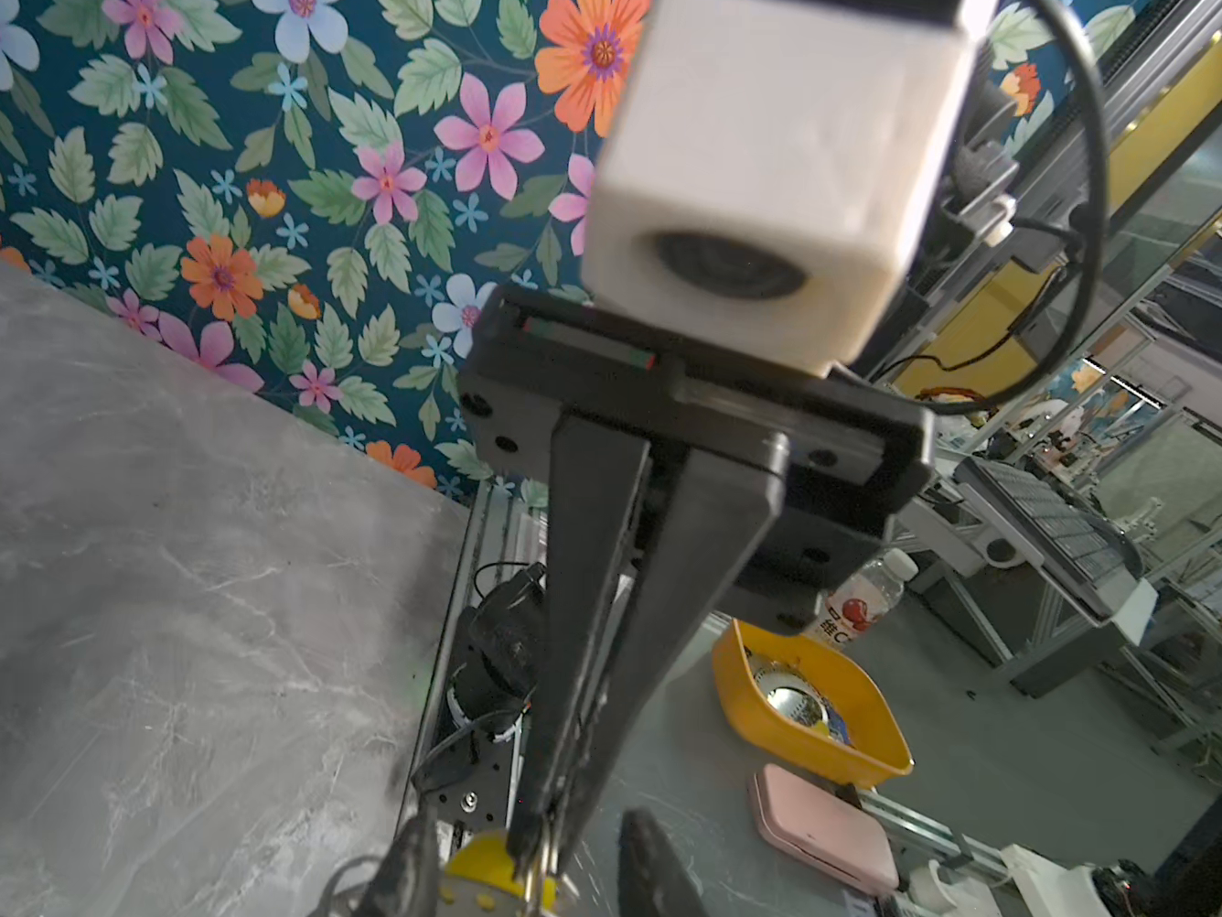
(1) Looking at this picture, how long is the pink case at 809,823? In inches, please. A rough figure will do. Number only.
Solution: 7
(2) I want to know how far the yellow bin at 864,761 is from the pink case at 809,823. In inches, please. A rough figure will do. Number only.
Solution: 4
(3) How far back from the lens is the pink case at 809,823? In inches, please. A rough figure will do. Number only.
Solution: 24
